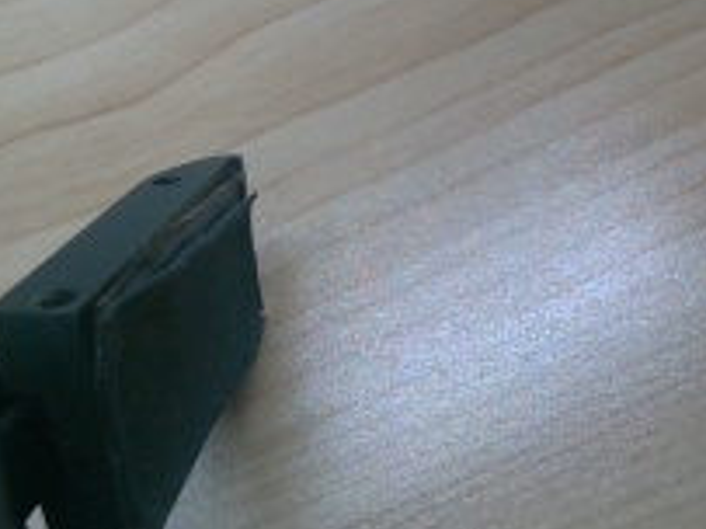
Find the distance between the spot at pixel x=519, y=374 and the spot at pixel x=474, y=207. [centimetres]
I'd say 3.0 cm.
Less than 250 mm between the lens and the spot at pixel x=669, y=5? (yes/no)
Yes.
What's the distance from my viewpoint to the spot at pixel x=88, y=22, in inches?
Its depth is about 6.0 in.
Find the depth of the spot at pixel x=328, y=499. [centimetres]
I'd estimate 11.5 cm.
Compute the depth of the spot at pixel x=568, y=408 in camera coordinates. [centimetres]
11.4 cm, roughly.
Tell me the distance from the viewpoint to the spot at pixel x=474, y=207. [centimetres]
Roughly 12.8 cm.
